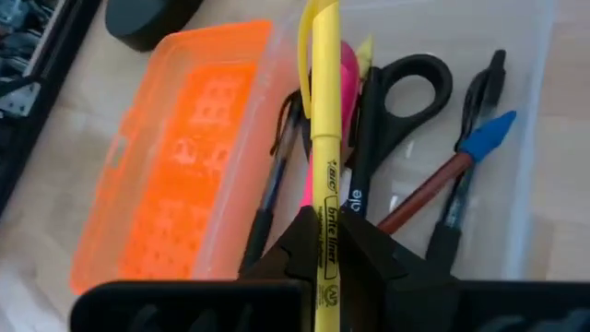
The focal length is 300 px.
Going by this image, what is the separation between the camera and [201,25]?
287 millimetres

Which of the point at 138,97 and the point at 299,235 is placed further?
the point at 138,97

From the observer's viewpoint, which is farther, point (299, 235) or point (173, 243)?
point (173, 243)

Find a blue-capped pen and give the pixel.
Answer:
(484, 138)

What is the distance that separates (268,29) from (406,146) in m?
0.119

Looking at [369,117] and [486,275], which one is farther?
[369,117]

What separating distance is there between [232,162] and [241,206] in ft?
0.084

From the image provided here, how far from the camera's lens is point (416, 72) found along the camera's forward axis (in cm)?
15.0

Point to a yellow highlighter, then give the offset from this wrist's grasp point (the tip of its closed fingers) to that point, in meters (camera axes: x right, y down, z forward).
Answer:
(324,138), offset (-0.001, -0.028, -0.006)

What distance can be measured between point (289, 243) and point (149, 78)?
23.1cm

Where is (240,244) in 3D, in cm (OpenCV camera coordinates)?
(-3.4, 4.5, 17.4)

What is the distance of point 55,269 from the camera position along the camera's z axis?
0.976 ft

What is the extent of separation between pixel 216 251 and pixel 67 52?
17.11 inches

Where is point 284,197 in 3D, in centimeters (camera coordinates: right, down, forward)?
(-0.8, 1.8, 17.4)

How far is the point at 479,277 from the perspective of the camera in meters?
0.122

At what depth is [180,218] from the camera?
0.732ft

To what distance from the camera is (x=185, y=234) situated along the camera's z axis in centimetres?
21.6

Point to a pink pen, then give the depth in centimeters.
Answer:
(349, 77), 14.8 centimeters

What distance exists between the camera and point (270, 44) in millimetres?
180

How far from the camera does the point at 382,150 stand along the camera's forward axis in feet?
0.480
